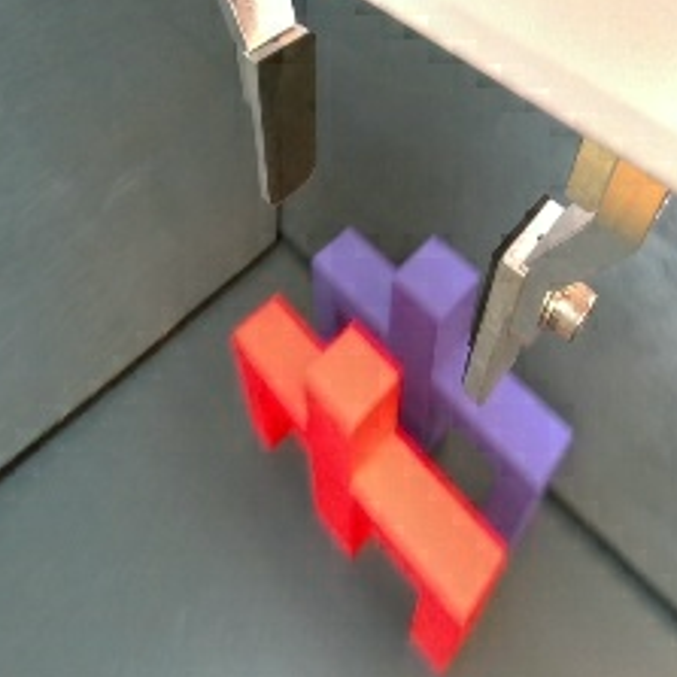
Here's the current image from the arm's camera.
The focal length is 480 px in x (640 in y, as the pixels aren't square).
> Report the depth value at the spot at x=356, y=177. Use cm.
35.5 cm
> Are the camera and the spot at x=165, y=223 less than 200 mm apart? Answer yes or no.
no
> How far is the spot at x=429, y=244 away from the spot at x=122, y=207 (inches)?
8.3 in
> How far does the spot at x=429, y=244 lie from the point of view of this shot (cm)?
23.7 cm
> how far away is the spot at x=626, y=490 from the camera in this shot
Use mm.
250 mm
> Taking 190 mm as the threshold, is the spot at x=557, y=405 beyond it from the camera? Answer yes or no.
yes
